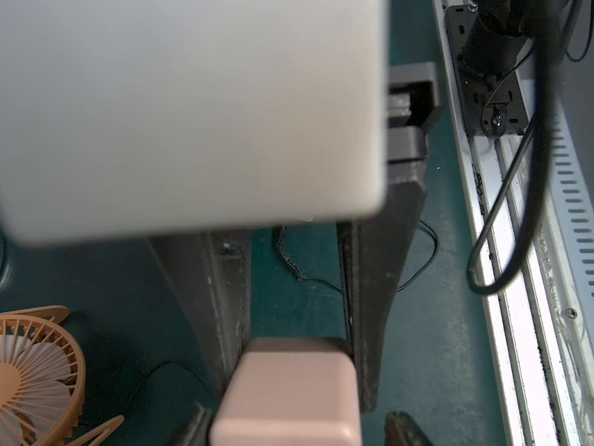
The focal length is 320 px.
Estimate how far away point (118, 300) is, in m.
0.359
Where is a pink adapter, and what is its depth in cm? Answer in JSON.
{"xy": [287, 417], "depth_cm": 8.1}
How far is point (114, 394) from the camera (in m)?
0.328
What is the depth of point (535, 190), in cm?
8.5
